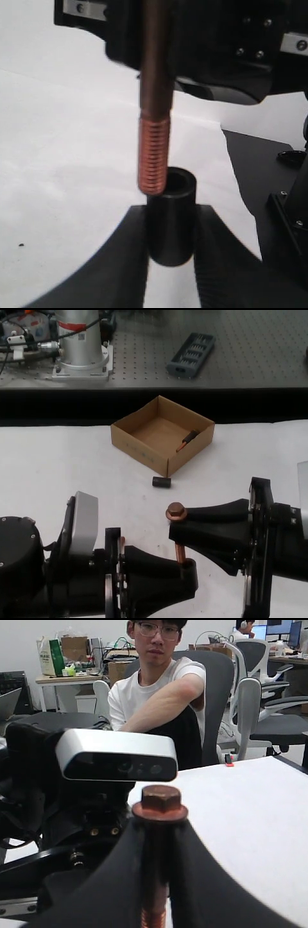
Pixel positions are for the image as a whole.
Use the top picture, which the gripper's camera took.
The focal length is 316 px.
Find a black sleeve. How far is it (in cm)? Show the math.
Pixel: (171, 212)
Endpoints: (171, 166), (171, 266)
Size in the image = 266 − 166 = 100 px
Physical size ≈ 3.5 cm
Depth = focal length × physical size / size in the image = 316 × 3.5 / 100 = 11.1 cm
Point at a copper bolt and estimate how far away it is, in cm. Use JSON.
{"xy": [153, 115], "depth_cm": 8.5}
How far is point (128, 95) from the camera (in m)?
0.690
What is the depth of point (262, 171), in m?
0.539
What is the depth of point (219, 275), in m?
0.072
